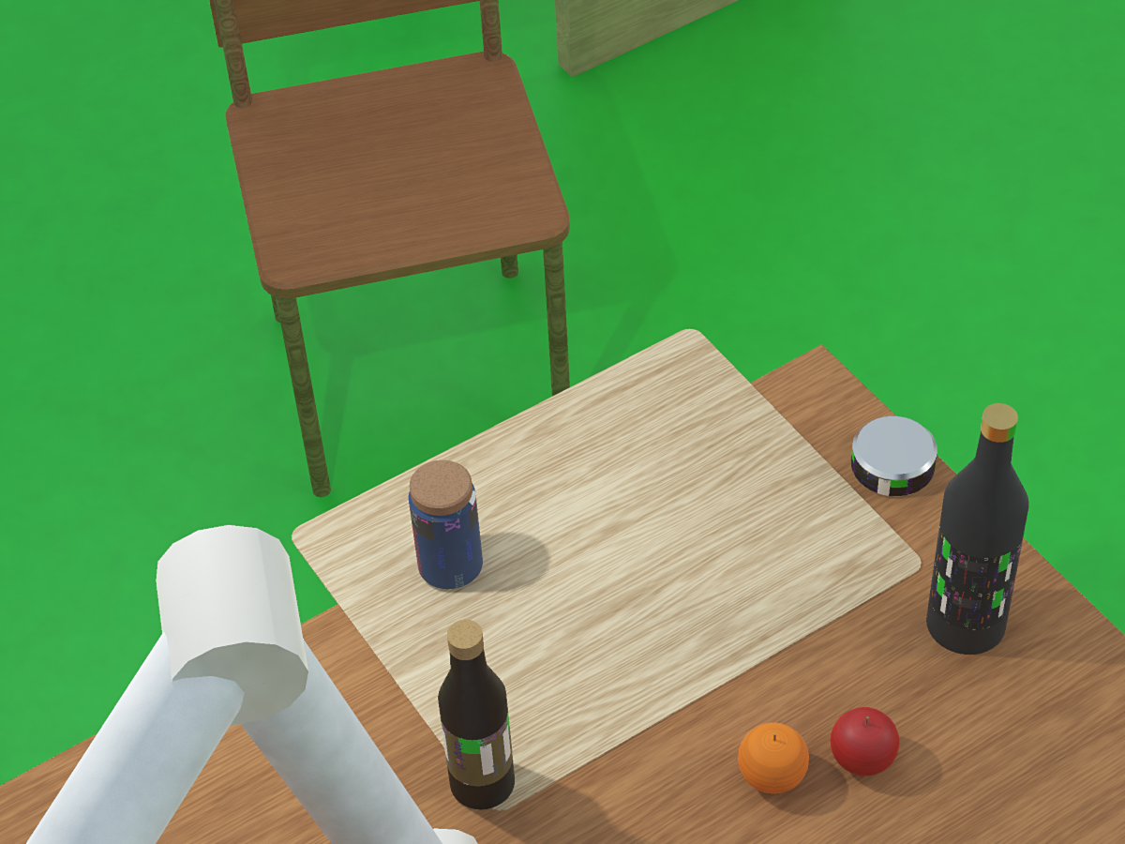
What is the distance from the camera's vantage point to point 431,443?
347.2cm

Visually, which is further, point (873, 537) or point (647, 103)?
point (647, 103)

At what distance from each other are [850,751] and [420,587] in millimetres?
463

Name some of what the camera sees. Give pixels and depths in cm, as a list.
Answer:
- bottle (475, 723): 193.4 cm

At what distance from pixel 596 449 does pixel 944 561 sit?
421 mm

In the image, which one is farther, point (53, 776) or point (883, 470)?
point (883, 470)

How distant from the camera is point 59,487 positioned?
3.44 meters

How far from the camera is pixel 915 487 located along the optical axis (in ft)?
7.39

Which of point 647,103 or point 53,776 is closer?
point 53,776

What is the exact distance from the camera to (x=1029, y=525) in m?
3.32

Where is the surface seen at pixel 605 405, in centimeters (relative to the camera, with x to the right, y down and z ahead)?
(4.5, -1.7, 235.6)

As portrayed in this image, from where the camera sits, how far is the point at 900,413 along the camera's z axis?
347.7 centimetres

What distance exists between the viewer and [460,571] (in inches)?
85.85

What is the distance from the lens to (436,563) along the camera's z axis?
216.8 centimetres

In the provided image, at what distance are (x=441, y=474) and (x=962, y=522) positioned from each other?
492 mm

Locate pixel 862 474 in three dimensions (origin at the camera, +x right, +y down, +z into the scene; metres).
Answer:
(0.303, 0.053, 2.258)

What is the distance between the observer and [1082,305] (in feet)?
11.86

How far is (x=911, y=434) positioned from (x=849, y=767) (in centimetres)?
39.9
